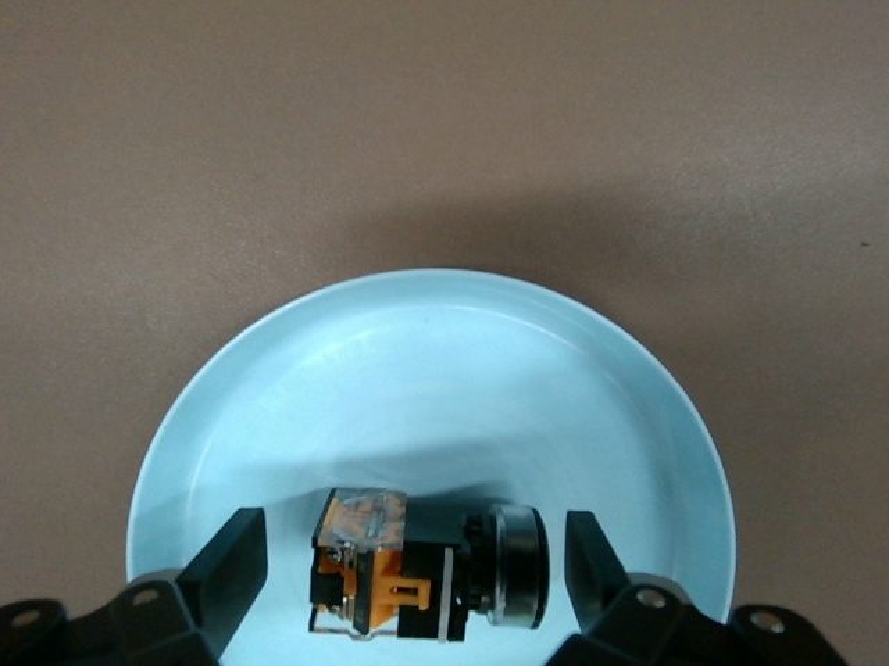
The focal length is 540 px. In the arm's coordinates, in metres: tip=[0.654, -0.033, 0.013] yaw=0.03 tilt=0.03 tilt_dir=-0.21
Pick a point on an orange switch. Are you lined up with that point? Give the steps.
Orange switch: pixel (417, 569)
Where the gripper would land: (415, 542)
Error right in the image ≈ 0.001 m
Error up in the image ≈ -0.001 m
Image right, in the arm's axes = (cos(yaw), sin(yaw)) = (cos(0.03), sin(0.03)) = (1.000, 0.030)
Image up, in the arm's axes = (-sin(yaw), cos(yaw)) = (-0.030, 1.000)
Move = error right * image right + error up * image up = 0.001 * (1.000, 0.030) + (-0.001) * (-0.030, 1.000) = (0.001, -0.001) m
Goal = tip + move = (0.654, -0.033) + (0.001, -0.001) = (0.655, -0.034) m
Length of the move = sqrt(0.001^2 + (-0.001)^2) = 0.001 m
Lined up (within 0.02 m)? 0.001 < 0.02, so yes
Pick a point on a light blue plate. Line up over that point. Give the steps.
Light blue plate: pixel (417, 347)
Where the gripper would land: (415, 542)
Error right in the image ≈ 0.003 m
Error up in the image ≈ 0.059 m
Image right, in the arm's axes = (cos(yaw), sin(yaw)) = (cos(0.03), sin(0.03)) = (1.000, 0.030)
Image up, in the arm's axes = (-sin(yaw), cos(yaw)) = (-0.030, 1.000)
Move = error right * image right + error up * image up = 0.003 * (1.000, 0.030) + 0.059 * (-0.030, 1.000) = (0.001, 0.059) m
Goal = tip + move = (0.654, -0.033) + (0.001, 0.059) = (0.655, 0.026) m
Length of the move = sqrt(0.001^2 + 0.059^2) = 0.059 m
Lined up to begin with (within 0.02 m)? 0.059 >= 0.02, so no
